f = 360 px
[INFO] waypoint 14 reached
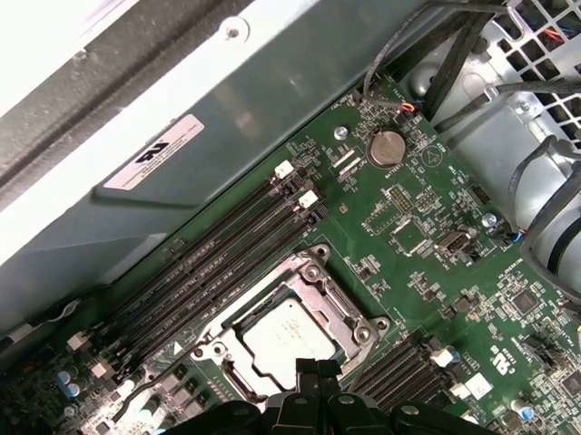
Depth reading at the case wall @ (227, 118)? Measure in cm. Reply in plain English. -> The estimated depth of the case wall @ (227, 118) from the camera is 11.6 centimeters.
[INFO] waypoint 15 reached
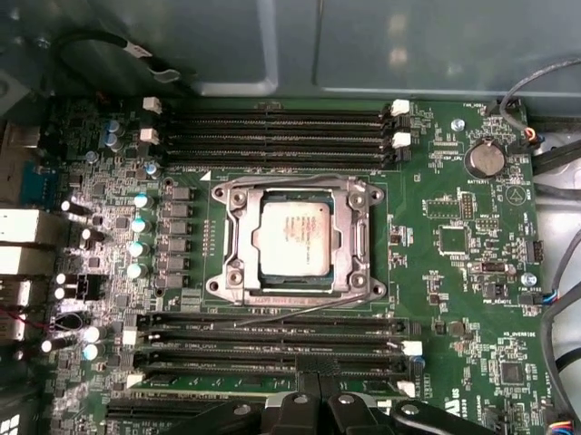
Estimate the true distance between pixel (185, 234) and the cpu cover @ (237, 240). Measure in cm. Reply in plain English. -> The vector from pixel (185, 234) to the cpu cover @ (237, 240) has a length of 3.1 centimeters.
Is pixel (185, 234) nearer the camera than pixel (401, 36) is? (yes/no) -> No.
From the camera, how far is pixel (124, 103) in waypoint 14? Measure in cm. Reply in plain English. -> From the lens, pixel (124, 103) in waypoint 14 is about 6.0 centimeters away.
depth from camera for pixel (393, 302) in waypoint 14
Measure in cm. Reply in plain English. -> Relative to the camera, pixel (393, 302) in waypoint 14 sits at a depth of 21.1 centimeters.
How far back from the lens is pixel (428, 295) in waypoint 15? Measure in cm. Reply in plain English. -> The estimated depth of pixel (428, 295) in waypoint 15 from the camera is 20.5 centimeters.
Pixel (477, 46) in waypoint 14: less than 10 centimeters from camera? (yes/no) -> No.
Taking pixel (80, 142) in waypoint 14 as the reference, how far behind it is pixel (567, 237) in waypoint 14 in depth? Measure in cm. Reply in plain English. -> Pixel (567, 237) in waypoint 14 sits deeper in the scene than pixel (80, 142) in waypoint 14, by 15.2 centimeters.
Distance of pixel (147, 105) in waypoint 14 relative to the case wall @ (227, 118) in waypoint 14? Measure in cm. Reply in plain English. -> The segment joining the case wall @ (227, 118) in waypoint 14 and pixel (147, 105) in waypoint 14 has a length of 5.7 centimeters.
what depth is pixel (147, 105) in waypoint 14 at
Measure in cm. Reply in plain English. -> From the look of it, pixel (147, 105) in waypoint 14 is 6.1 centimeters from the camera.
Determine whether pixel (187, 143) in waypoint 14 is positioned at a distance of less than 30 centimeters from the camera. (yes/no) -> Yes.
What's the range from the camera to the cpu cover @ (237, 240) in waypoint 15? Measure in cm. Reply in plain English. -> The camera sees the cpu cover @ (237, 240) in waypoint 15 at a depth of 20.7 centimeters.
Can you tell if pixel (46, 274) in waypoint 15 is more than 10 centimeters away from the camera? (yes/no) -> Yes.
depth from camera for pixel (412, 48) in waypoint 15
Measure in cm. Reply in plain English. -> The image puts pixel (412, 48) in waypoint 15 at a depth of 18.1 centimeters.
